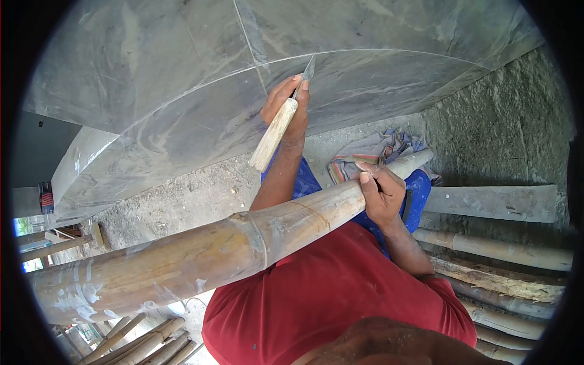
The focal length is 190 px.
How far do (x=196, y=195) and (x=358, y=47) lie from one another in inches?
37.92

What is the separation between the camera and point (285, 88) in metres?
0.257

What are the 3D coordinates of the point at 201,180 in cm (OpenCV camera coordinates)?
(-50.9, -1.2, 88.7)

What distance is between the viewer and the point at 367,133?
0.870 meters

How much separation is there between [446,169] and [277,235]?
983mm

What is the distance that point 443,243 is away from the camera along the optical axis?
0.494 meters

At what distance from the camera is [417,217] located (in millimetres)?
554

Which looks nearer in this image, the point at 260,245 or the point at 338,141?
the point at 260,245

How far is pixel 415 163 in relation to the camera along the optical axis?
525mm

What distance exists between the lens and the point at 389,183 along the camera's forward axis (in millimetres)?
265

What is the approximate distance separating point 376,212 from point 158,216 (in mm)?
1167

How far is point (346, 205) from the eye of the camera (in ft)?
0.830

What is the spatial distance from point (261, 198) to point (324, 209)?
191mm

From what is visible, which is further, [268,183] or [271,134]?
[268,183]

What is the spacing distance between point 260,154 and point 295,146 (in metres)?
0.101

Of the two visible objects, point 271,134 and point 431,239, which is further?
point 431,239

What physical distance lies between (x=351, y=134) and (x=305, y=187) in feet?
1.385

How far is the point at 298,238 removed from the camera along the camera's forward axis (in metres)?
0.195

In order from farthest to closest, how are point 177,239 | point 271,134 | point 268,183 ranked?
point 268,183 → point 271,134 → point 177,239

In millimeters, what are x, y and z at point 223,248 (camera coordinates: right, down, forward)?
(-63, 55, 141)

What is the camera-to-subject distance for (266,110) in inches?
11.50

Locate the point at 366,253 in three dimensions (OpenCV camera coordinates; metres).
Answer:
(0.131, 0.135, 0.325)

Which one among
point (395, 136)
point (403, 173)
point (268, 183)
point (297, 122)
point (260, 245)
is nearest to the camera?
point (260, 245)
